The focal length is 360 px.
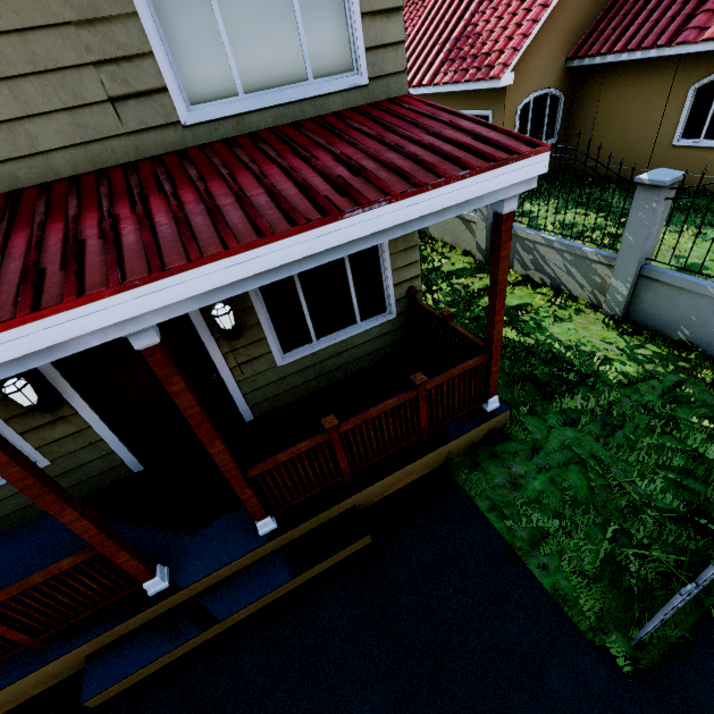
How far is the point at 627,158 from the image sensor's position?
1138 centimetres

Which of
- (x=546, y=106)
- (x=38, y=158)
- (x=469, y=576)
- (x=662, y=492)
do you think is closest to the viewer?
(x=38, y=158)

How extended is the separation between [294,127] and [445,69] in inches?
473

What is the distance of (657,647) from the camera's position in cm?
312

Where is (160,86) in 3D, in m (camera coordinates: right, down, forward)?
(-1.75, -2.40, 3.24)

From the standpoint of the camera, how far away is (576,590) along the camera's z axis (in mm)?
3541

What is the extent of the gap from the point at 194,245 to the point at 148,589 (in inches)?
140

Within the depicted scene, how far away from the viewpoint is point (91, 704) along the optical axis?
3.37m

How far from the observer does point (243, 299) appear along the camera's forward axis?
179 inches

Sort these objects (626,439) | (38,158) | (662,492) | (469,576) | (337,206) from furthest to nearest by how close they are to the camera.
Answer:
(626,439) → (662,492) → (469,576) → (38,158) → (337,206)

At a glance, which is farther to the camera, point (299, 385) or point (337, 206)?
point (299, 385)

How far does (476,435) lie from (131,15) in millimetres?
5446

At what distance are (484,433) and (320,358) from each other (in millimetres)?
2560

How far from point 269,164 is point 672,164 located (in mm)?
12782

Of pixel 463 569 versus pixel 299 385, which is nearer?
pixel 463 569

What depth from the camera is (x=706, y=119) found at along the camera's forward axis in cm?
945

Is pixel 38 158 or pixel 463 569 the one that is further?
pixel 463 569

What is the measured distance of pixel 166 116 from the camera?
3.36 m

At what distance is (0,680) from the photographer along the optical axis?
3.37m

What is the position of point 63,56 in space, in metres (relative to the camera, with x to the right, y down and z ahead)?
(-2.34, -2.39, 2.91)

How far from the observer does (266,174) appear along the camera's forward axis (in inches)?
119

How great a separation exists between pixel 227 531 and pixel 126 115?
4.29 m

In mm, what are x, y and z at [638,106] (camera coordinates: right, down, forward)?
(8188, -7296, 10598)
